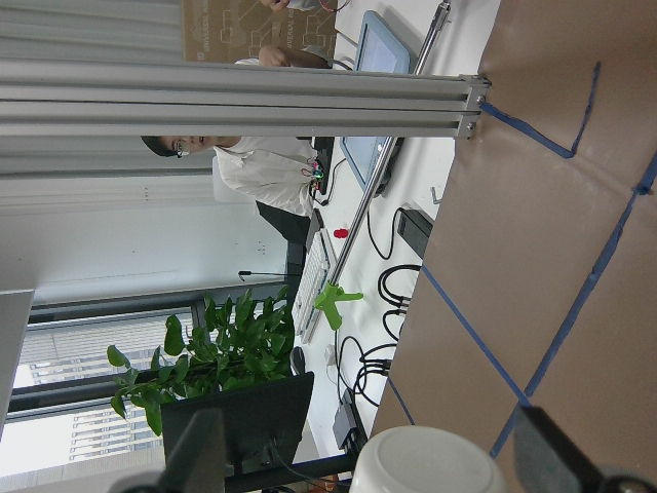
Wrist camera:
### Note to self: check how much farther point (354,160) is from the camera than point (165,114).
58.3 centimeters

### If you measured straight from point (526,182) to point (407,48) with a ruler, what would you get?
39.6 centimeters

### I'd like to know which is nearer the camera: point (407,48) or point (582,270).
Point (582,270)

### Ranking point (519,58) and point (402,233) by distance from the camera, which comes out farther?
Point (402,233)

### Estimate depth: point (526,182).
48.0 centimeters

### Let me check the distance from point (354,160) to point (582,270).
64.2 centimeters

